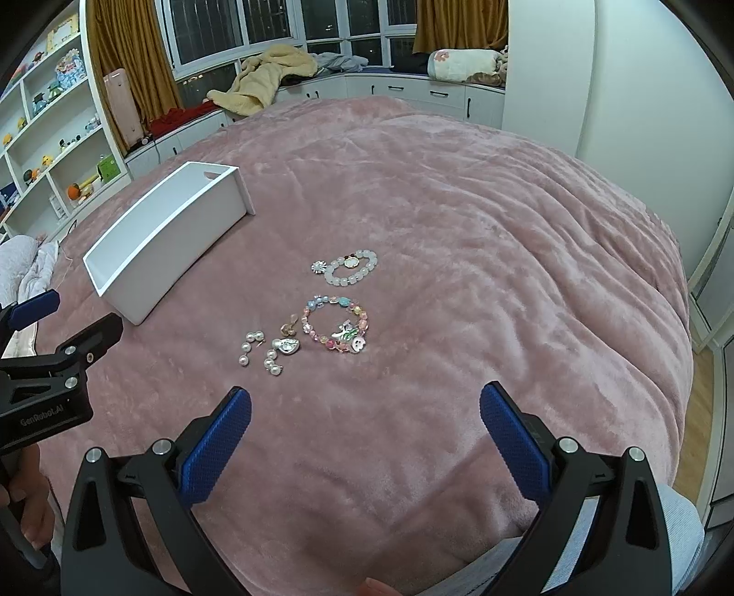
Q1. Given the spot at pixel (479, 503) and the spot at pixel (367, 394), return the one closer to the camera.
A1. The spot at pixel (479, 503).

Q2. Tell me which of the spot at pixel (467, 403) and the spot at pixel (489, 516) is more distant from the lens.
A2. The spot at pixel (467, 403).

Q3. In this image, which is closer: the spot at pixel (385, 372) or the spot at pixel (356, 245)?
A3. The spot at pixel (385, 372).

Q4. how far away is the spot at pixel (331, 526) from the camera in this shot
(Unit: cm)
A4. ~18.0 centimetres.

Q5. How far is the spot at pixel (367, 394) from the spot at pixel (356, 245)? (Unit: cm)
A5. ~21.6 centimetres.

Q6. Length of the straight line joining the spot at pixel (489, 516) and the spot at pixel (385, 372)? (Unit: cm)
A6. ~16.8 centimetres.

